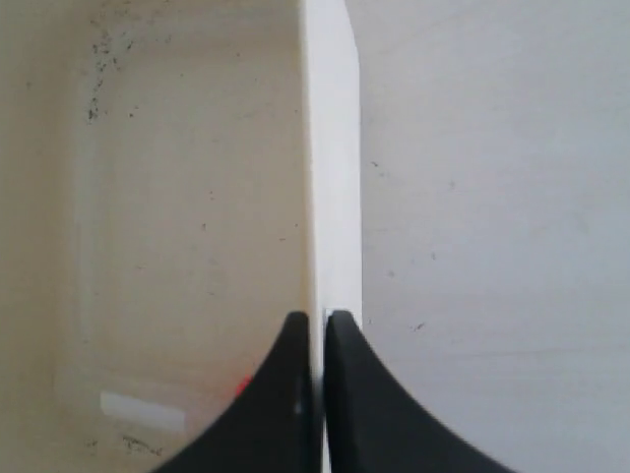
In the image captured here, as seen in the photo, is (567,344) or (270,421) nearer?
(270,421)

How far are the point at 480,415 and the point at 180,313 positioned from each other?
16.9 cm

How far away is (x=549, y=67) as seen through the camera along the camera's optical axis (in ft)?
0.696

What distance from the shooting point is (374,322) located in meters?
0.276

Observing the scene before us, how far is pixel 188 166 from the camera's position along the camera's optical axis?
23.8cm

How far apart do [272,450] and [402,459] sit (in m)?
0.016

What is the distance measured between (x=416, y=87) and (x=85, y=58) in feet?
0.534

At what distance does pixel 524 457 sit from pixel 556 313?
0.085m

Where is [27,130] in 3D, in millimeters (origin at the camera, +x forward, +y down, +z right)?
(245, -52, -140)

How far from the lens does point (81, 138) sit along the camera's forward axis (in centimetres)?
25.3

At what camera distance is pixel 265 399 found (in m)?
0.080

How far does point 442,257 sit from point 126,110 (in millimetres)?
174

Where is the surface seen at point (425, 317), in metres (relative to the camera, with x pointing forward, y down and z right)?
(0.267, 0.043, 0.058)

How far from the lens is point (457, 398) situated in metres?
0.278

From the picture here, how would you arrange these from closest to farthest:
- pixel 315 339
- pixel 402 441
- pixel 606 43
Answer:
pixel 402 441
pixel 315 339
pixel 606 43

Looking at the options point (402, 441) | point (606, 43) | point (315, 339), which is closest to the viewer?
point (402, 441)

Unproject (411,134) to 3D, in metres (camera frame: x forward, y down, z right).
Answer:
(0.237, -0.048, 0.046)

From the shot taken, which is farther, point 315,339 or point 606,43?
point 606,43

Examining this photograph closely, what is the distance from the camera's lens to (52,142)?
25.2 centimetres

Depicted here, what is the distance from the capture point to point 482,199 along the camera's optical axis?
0.786ft

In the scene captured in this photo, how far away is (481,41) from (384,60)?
0.042 meters

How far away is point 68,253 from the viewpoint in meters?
0.257
